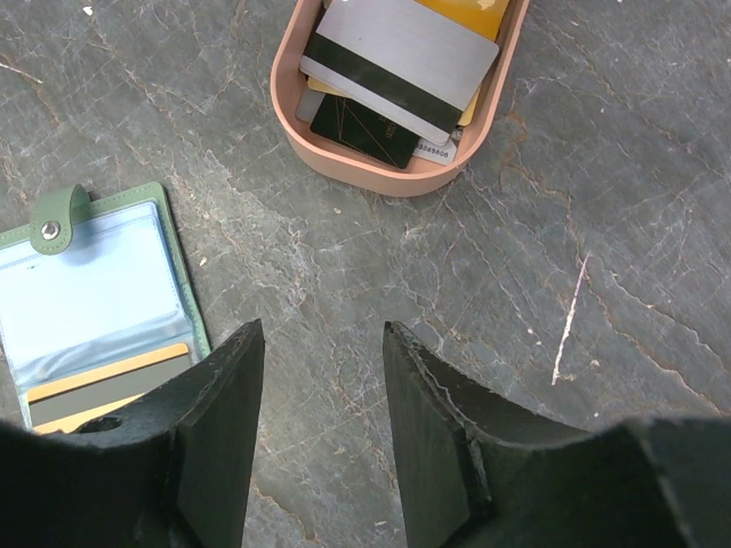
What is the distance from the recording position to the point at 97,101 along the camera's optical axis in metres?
0.262

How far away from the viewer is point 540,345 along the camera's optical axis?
251 mm

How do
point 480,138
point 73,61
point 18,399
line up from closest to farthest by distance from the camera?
point 480,138 < point 18,399 < point 73,61

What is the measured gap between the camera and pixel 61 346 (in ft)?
0.778

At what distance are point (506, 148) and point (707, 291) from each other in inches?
4.78

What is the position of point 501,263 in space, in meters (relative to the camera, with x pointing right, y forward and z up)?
(0.069, 0.256, 0.005)

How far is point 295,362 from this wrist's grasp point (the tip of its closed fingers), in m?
0.105

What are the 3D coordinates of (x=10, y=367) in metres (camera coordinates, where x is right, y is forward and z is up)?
(-0.180, 0.235, -0.047)

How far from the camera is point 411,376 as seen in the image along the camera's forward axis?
9.9 cm

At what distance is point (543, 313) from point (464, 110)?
108mm

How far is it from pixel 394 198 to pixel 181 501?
0.702 ft

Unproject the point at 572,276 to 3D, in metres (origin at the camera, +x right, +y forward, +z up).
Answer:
(0.104, 0.256, -0.001)

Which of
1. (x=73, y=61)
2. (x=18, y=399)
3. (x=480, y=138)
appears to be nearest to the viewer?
(x=480, y=138)

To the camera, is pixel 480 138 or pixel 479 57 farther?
pixel 479 57

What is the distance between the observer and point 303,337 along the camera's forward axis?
24.9cm

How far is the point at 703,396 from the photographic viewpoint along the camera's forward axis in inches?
9.85

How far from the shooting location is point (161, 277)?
0.243 m

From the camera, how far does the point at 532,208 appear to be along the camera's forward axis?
0.260 metres

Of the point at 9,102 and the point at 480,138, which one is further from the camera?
the point at 9,102

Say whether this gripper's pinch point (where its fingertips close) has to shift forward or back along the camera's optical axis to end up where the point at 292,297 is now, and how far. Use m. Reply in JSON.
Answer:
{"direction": "forward", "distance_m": 0.103}

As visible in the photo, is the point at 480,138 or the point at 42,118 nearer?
the point at 480,138

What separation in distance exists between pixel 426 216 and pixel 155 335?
15.0 centimetres

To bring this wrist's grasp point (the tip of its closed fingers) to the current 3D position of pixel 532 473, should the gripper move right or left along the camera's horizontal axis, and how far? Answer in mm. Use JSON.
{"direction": "right", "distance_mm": 29}

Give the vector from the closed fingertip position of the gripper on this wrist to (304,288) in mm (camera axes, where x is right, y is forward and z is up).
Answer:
(-18, 103, 10)

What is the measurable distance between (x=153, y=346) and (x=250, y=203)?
88 mm

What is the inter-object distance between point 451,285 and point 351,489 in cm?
11.2

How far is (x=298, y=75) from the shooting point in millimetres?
249
